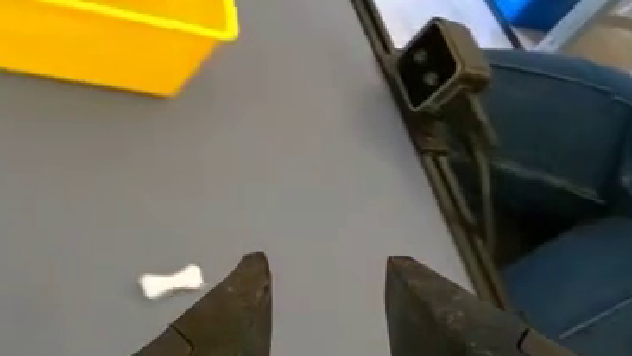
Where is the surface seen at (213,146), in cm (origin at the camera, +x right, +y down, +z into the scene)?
(-5.1, -1.6, 27.4)

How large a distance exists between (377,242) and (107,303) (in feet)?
0.453

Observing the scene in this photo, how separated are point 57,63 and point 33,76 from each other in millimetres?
18

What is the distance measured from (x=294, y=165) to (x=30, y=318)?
0.486 ft

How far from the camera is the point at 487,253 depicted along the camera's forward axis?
0.320 meters

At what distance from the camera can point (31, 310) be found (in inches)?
7.56

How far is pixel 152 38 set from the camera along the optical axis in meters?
0.232

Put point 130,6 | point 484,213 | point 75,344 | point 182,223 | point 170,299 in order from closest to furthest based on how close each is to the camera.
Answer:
point 75,344, point 170,299, point 182,223, point 130,6, point 484,213

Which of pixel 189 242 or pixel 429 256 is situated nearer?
pixel 189 242

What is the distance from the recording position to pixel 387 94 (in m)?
0.363

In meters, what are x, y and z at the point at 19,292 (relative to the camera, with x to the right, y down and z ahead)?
(-0.108, 0.042, 0.193)

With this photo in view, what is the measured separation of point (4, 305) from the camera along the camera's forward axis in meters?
0.189

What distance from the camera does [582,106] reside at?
0.495m

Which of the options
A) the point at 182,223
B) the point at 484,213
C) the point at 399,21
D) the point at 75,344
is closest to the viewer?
the point at 75,344

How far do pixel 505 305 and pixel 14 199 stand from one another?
244 millimetres

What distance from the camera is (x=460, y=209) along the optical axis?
33.0cm

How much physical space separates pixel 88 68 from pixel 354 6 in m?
0.218

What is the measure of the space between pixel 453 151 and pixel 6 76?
247 mm

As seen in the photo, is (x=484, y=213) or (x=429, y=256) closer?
(x=429, y=256)

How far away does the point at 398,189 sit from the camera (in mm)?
319

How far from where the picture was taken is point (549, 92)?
19.54 inches

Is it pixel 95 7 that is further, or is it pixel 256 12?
pixel 256 12

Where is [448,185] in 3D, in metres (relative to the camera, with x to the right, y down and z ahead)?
(0.076, 0.005, 0.338)
